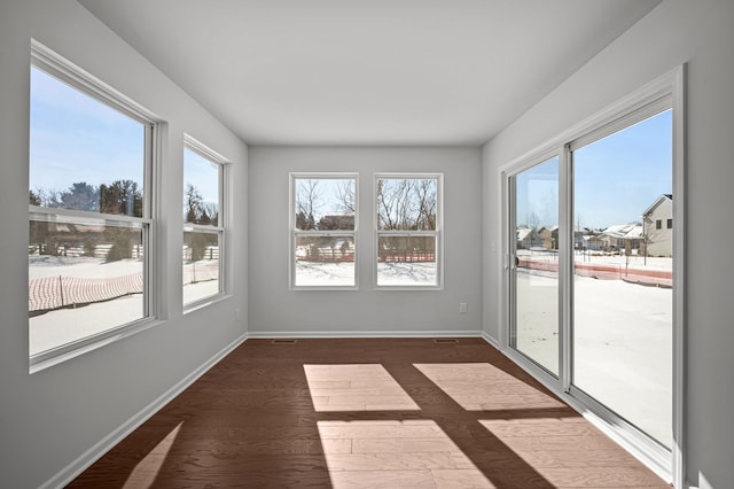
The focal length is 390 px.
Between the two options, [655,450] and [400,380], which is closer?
[655,450]

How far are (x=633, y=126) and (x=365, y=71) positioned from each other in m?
1.88

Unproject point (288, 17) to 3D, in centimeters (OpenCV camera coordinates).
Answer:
(-46, -133, 228)

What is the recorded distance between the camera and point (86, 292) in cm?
241

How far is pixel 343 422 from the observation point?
9.14ft

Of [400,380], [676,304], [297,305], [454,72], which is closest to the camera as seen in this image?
[676,304]

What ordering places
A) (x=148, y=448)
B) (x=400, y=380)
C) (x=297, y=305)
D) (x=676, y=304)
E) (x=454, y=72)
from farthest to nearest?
(x=297, y=305) > (x=400, y=380) > (x=454, y=72) > (x=148, y=448) > (x=676, y=304)

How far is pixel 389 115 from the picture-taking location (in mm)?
3922

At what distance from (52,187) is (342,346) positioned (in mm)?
3370

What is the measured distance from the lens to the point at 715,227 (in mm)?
1808

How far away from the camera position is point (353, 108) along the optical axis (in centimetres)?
373

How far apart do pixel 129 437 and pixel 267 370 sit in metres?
1.46

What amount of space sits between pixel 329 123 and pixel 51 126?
8.27ft

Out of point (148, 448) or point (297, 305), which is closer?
point (148, 448)

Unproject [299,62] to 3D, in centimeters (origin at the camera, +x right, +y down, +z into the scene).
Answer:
(-49, -133, 282)

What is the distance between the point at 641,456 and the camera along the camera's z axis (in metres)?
2.31

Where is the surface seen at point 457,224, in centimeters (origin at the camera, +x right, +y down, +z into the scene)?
(122, -27, 523)

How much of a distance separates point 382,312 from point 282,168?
236cm

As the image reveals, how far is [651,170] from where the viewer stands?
2.35 m

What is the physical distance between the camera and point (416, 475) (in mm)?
2168

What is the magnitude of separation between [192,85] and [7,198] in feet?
6.19

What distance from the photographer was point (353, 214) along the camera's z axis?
17.3 ft

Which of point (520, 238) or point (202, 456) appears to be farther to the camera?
point (520, 238)
